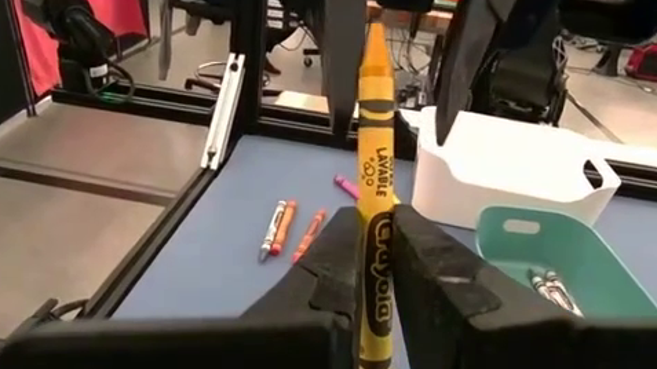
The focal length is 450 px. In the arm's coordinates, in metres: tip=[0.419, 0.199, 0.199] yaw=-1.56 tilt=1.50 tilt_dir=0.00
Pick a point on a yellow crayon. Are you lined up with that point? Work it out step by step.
Yellow crayon: pixel (371, 149)
Going straight down, the gripper lands at: (371, 235)
Error right in the picture ≈ -0.003 m
Error up in the picture ≈ 0.001 m
Picture right, in the arm's axes = (cos(yaw), sin(yaw)) = (cos(-1.56), sin(-1.56)) = (0.011, -1.000)
Picture up, in the arm's axes = (-sin(yaw), cos(yaw)) = (1.000, 0.011)
Move = error right × picture right + error up × picture up = -0.003 × (0.011, -1.000) + 0.001 × (1.000, 0.011) = (0.001, 0.003) m
New position = tip + move = (0.419, 0.199) + (0.001, 0.003) = (0.420, 0.202) m
Distance to move = √(0.001² + 0.003²) = 0.003 m
Lined up (within 0.02 m)? 0.003 < 0.02, so yes
